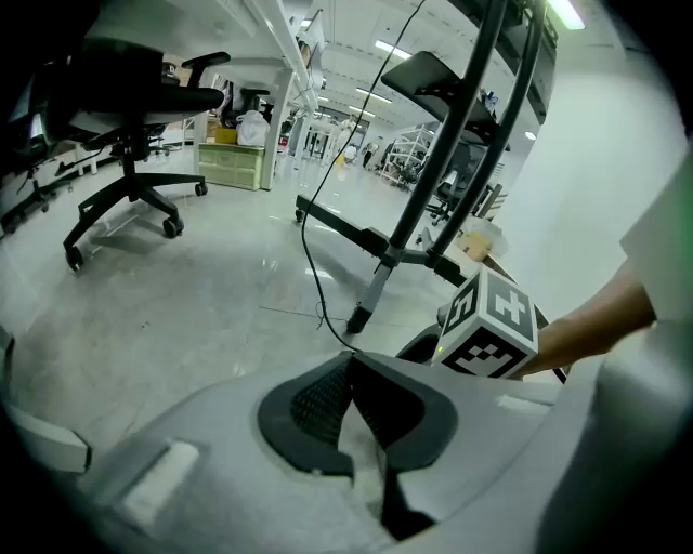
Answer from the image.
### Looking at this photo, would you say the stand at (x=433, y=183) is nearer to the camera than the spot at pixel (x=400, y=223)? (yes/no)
yes

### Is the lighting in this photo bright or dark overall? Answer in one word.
Bright

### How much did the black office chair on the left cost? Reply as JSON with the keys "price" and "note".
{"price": null, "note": "The photo can't show what the chair cost."}

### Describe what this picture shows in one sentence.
A wide-angle view from a gripper shows a bright indoor workspace with a shiny floor, a black office chair on the left, a dark stand on the right, and a person's arm near a cube with black-and-white markers.

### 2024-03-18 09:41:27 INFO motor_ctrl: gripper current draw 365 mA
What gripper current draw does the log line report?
The log line reports a gripper current draw of 365 mA.

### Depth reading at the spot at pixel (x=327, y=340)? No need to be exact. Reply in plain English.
Close to 31 cm.

